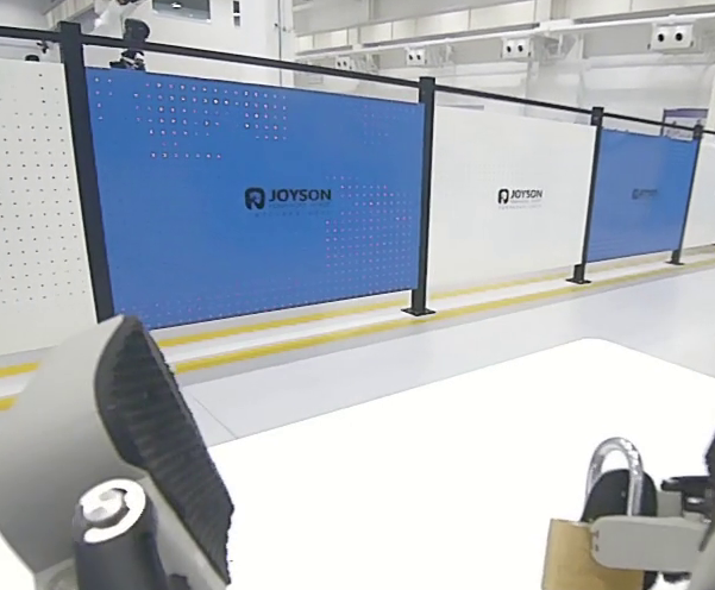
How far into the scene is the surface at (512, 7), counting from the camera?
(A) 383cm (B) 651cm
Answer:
B
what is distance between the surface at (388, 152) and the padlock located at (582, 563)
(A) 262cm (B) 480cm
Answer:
A
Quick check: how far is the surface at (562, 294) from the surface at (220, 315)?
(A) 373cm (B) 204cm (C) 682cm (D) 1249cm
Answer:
B
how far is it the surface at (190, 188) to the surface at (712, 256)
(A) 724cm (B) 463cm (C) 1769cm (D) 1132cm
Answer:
B
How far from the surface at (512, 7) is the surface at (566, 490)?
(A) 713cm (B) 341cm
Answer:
A
